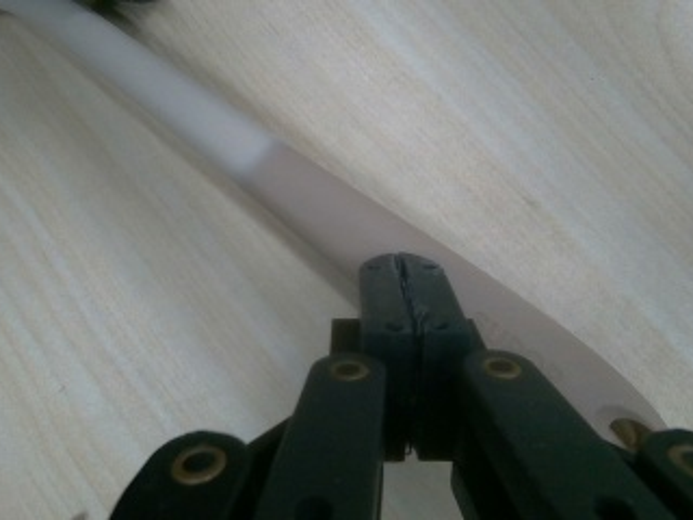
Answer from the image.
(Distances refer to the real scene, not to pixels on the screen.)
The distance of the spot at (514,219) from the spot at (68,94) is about 140 mm.
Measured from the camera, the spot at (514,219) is 129 mm away.
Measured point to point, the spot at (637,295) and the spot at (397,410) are 85 mm apart.
